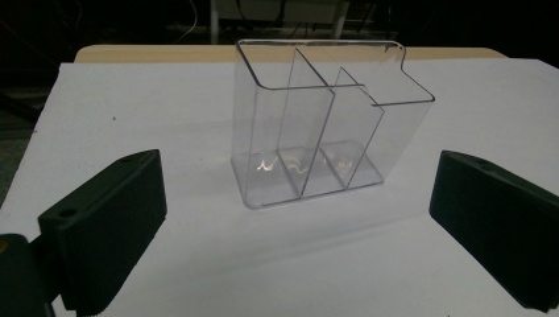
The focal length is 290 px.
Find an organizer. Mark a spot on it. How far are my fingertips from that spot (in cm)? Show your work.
Where the fingertips would meet: at (305, 163), depth ≈ 11.2 cm
Organizer: at (331, 107), depth ≈ 17.0 cm
Ahead = object depth - fingertip depth = 17.0 - 11.2 = 5.8 cm
Right of the fingertips ≈ 2.1 cm
Down from the fingertips ≈ -3.2 cm
Straight-line distance = √(ahead² + right² + down²) = √(5.8² + 2.1² + (-3.2)²) = 6.9 cm
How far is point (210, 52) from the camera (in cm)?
42.5
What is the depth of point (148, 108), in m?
0.287
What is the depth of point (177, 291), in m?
0.169
